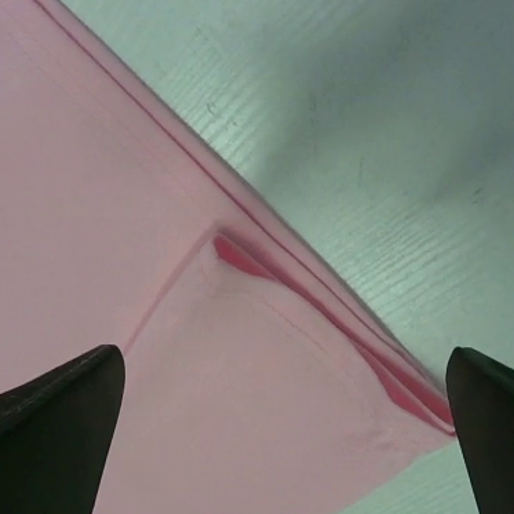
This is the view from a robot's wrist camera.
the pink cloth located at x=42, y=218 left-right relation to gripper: left
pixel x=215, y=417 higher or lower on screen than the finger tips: lower
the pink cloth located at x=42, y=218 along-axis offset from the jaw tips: 8.1 centimetres
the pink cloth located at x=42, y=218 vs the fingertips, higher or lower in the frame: higher
